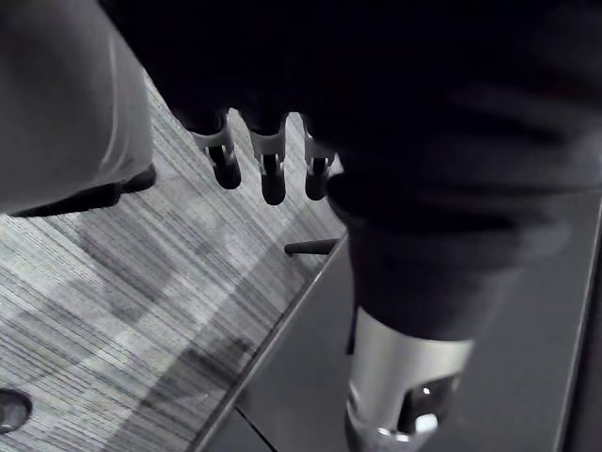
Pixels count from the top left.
<question>What is the true 3D distance from pixel (15, 298) to pixel (103, 237)?</question>
<answer>13.7 cm</answer>
<question>What's farther from the viewpoint: pixel (172, 418) or pixel (15, 298)?</question>
<answer>pixel (172, 418)</answer>
<question>How far off is pixel (229, 347) from whoever took this picture?</question>
<answer>60.3 cm</answer>
